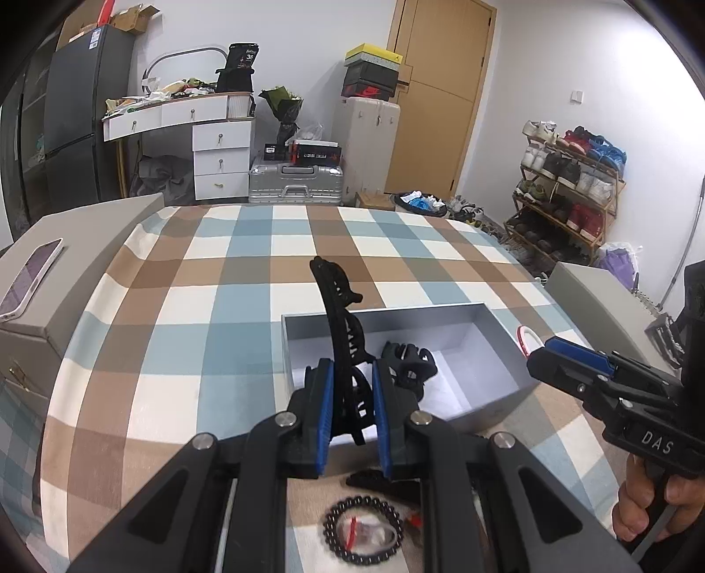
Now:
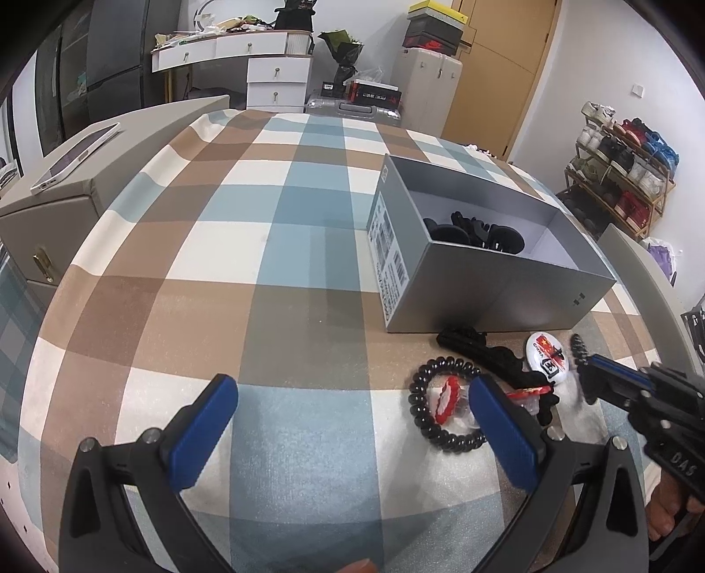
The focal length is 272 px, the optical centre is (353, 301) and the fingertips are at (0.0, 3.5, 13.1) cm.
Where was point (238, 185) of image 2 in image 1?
[170, 326]
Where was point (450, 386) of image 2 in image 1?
[352, 525]
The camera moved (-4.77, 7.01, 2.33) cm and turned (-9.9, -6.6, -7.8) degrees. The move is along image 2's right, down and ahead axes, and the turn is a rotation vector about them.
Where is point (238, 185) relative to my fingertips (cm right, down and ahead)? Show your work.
Same point in image 1: (170, 326)
Lens distortion: too large to triangulate
Estimated depth ~ 22.6 cm
Right of the camera ~ -10.9 cm
Down from the camera ~ -11.0 cm
From the fingertips = (right, down, depth) - fingertips = (-10.9, -11.0, 22.6) - (0.0, 3.5, 13.1) = (-10.9, -14.5, 9.5) cm
Between the fingers? no
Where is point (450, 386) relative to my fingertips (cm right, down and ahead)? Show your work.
Same point in image 1: (352, 525)
Lens distortion: too large to triangulate
Estimated depth ~ 11.6 cm
Right of the camera ~ 4.5 cm
Down from the camera ~ 3.9 cm
From the fingertips = (right, down, depth) - fingertips = (4.5, 3.9, 11.6) - (0.0, 3.5, 13.1) = (4.5, 0.4, -1.5) cm
Between the fingers? maybe
